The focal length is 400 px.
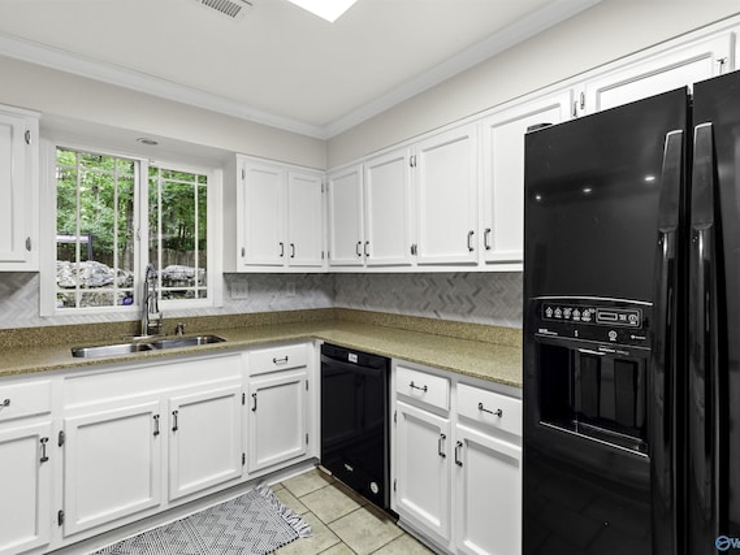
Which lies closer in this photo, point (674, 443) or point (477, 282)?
point (674, 443)

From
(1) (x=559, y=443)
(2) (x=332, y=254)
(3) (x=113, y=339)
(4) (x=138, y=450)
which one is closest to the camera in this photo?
(1) (x=559, y=443)

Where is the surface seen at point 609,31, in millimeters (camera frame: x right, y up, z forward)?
(978, 1008, 1675)

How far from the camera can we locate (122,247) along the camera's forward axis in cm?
259

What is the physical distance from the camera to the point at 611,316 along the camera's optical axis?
1.12 metres

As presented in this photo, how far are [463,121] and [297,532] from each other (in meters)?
2.33

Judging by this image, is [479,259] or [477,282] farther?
[477,282]

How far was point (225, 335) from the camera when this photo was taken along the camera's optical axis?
2.66 metres

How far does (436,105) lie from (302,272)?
153 cm

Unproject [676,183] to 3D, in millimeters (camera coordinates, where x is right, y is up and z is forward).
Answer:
(747, 228, 1004)

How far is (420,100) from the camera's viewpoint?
2476 mm

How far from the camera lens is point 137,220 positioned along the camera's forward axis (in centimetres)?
264

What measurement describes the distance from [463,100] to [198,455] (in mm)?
2458

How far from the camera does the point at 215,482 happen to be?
7.25 ft

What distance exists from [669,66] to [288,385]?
2.42 m

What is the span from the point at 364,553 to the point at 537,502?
3.25ft

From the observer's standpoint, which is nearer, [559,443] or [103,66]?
[559,443]

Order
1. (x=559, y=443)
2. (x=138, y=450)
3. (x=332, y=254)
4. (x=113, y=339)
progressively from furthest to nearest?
(x=332, y=254) → (x=113, y=339) → (x=138, y=450) → (x=559, y=443)

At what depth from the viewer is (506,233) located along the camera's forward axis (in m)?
1.98

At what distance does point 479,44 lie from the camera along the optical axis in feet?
6.86

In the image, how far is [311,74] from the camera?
2338mm

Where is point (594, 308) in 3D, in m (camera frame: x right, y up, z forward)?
(0.63, -0.09, 1.15)

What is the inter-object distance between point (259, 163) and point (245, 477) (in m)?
2.09
